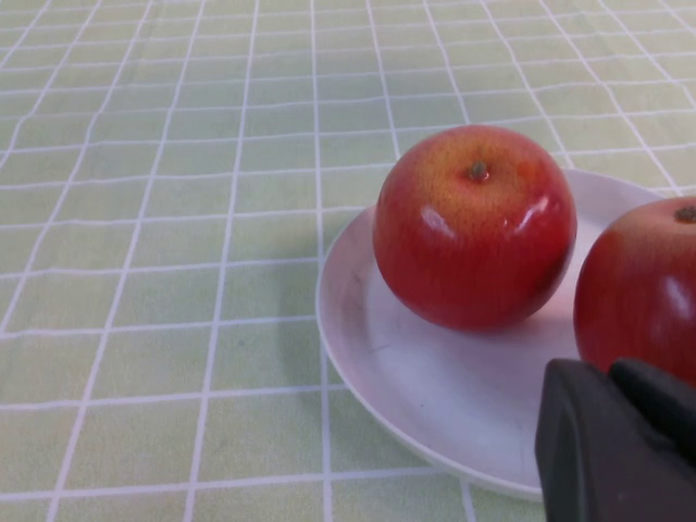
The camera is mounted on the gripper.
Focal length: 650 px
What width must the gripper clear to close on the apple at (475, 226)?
3.0 inches
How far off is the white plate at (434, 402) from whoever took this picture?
10.1 inches
